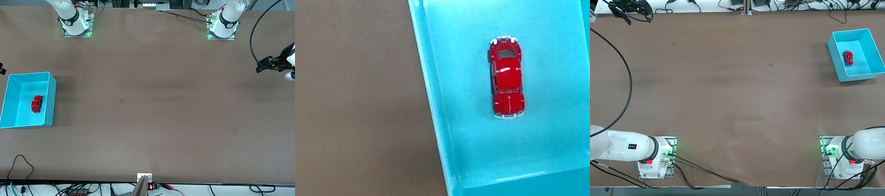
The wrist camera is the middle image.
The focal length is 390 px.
the red beetle toy near x=507, y=77 grip opening: 4 cm.
the red beetle toy near x=507, y=77 depth estimate: 53 cm.
